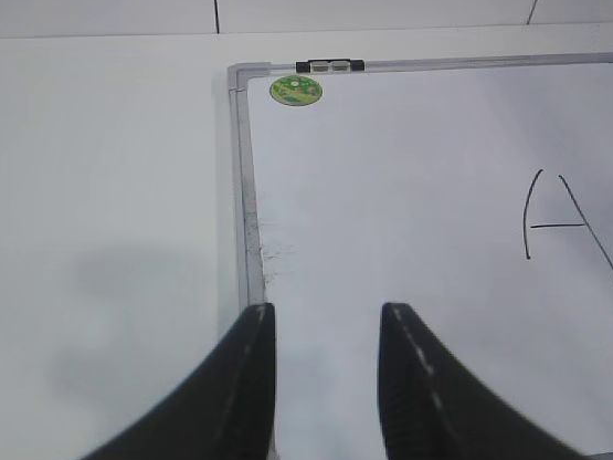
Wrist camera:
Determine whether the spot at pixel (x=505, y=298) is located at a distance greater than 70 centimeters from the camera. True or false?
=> False
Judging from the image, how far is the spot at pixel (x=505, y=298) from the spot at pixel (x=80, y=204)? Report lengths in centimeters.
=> 34.2 centimeters
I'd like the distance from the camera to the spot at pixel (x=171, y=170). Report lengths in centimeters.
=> 47.8 centimeters
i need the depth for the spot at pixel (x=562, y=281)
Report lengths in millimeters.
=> 411 millimeters
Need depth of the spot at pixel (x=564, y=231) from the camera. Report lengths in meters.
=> 0.444 meters
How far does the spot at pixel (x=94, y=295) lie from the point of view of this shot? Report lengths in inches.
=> 15.5 inches
